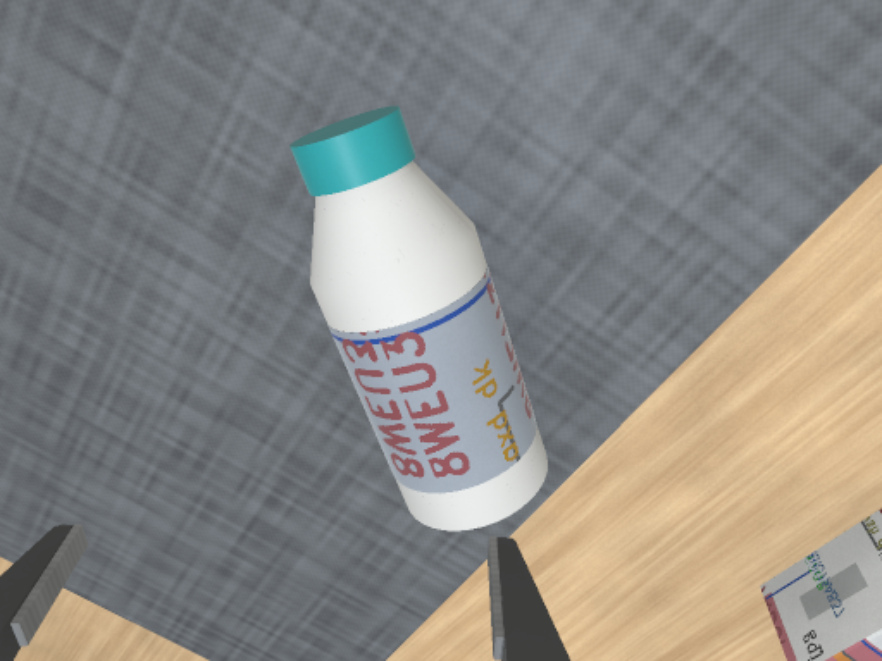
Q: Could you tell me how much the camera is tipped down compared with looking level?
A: 61 degrees
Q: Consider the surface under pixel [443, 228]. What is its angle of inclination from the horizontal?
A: 65 degrees
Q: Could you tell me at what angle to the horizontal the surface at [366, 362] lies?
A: 28 degrees
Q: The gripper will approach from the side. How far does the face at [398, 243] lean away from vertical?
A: 55 degrees
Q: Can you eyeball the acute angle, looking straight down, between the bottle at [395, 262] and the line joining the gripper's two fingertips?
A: 70 degrees
